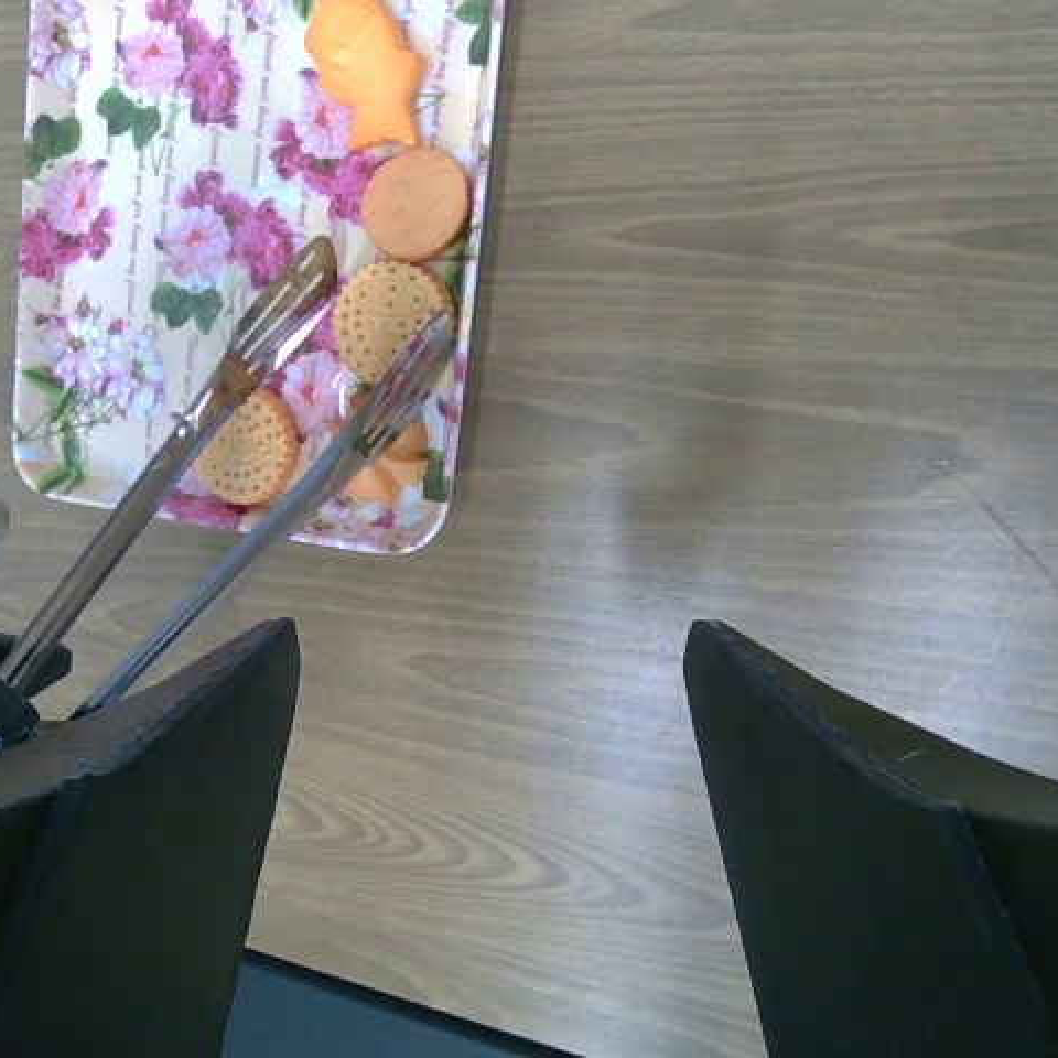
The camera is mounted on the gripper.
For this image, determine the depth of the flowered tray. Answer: approx. 355mm
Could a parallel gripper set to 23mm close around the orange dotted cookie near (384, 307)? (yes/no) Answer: no
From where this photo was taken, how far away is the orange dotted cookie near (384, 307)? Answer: approx. 320mm
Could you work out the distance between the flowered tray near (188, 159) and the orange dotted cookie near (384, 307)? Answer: approx. 117mm
